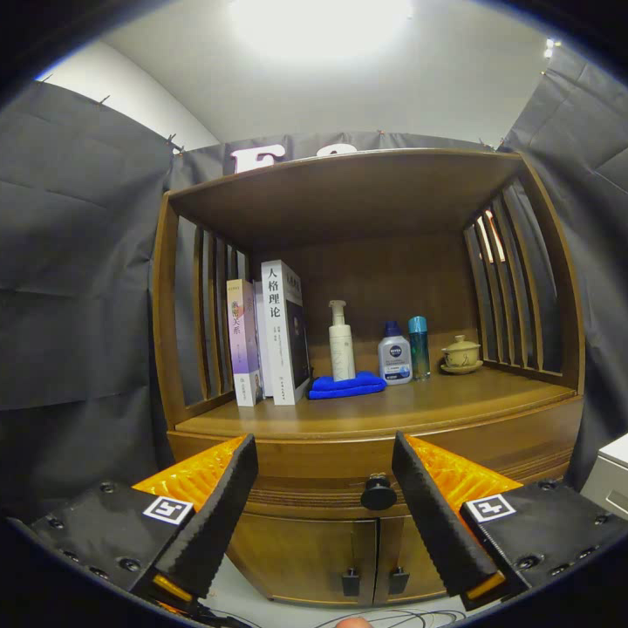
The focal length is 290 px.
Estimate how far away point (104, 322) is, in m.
0.669
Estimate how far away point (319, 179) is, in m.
0.372
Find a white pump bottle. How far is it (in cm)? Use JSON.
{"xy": [340, 330], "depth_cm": 54.8}
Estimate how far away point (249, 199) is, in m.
0.405
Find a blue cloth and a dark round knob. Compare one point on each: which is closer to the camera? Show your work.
Blue cloth: at (328, 389), depth ≈ 47.7 cm
Dark round knob: at (378, 498), depth ≈ 24.4 cm
Comparison: 24.4 < 47.7
Answer: dark round knob
